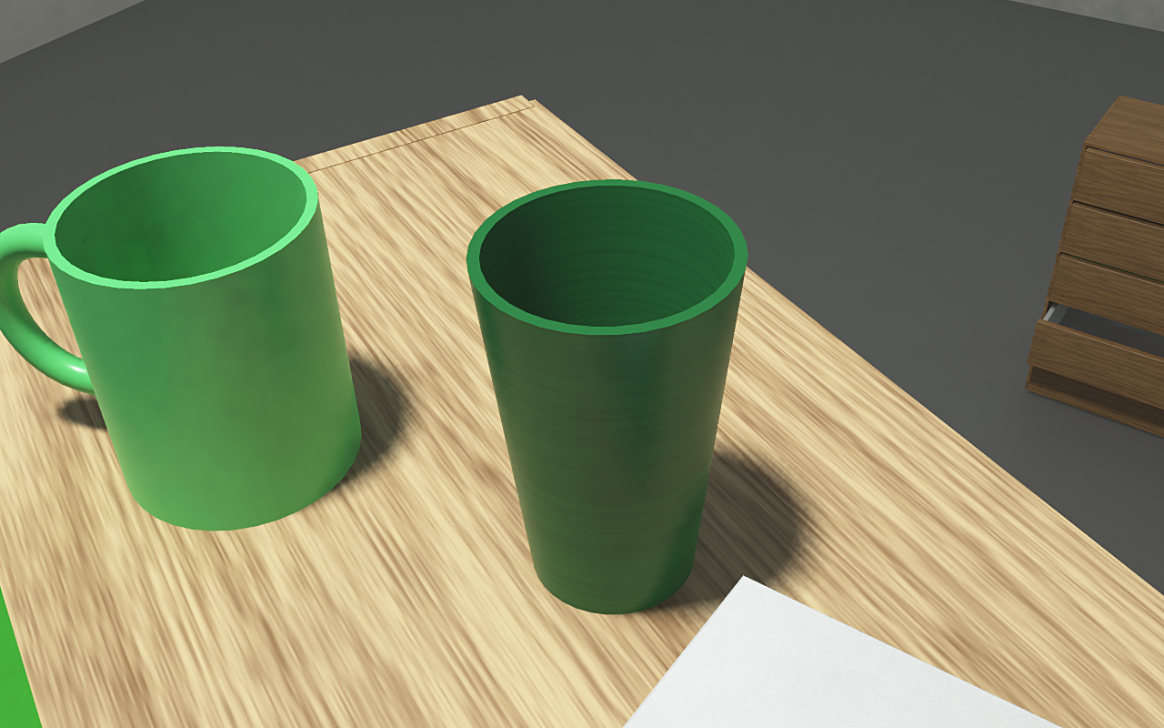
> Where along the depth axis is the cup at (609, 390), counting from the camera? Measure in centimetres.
approx. 27.9 cm
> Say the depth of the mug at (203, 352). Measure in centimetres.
approx. 32.7 cm
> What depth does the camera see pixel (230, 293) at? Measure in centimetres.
approx. 32.1 cm
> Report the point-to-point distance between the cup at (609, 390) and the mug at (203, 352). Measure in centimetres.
approx. 11.5 cm
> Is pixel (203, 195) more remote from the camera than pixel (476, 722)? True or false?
true
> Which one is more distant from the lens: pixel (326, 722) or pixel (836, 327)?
pixel (836, 327)
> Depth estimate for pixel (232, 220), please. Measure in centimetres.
approx. 38.2 cm
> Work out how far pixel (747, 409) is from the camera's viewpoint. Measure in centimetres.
approx. 40.2 cm
